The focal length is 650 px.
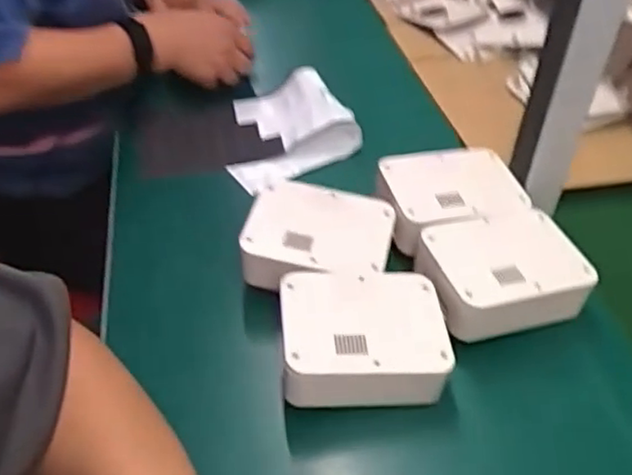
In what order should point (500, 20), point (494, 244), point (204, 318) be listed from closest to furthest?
point (494, 244)
point (204, 318)
point (500, 20)

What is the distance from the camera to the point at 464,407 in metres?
0.497

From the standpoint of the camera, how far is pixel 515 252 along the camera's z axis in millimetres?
546

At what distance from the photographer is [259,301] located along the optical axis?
579 millimetres

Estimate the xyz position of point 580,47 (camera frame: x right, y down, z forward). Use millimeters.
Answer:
(214, -154, 525)

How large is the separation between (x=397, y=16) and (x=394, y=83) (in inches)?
4.51

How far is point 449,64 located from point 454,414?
1.825 feet

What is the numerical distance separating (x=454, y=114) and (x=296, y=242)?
0.363 meters

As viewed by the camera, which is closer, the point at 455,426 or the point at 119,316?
the point at 455,426

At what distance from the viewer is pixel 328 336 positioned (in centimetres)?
48.5

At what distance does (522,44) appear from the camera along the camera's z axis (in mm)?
883

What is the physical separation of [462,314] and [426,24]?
55.7cm

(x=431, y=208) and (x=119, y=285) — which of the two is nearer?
(x=431, y=208)

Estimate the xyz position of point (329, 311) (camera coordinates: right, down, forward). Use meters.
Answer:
(0.011, 0.058, 0.504)

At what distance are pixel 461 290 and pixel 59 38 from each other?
49.2cm

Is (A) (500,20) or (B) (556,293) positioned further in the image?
(A) (500,20)

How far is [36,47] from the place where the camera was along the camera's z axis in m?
0.665

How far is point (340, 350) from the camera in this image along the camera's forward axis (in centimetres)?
47.8

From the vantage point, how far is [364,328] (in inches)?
19.47

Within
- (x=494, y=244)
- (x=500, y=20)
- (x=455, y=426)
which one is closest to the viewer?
(x=455, y=426)

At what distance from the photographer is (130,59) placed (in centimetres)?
74.0

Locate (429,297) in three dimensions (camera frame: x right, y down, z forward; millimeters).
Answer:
(92, 49, 524)

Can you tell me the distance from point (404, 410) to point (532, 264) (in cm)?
16.0
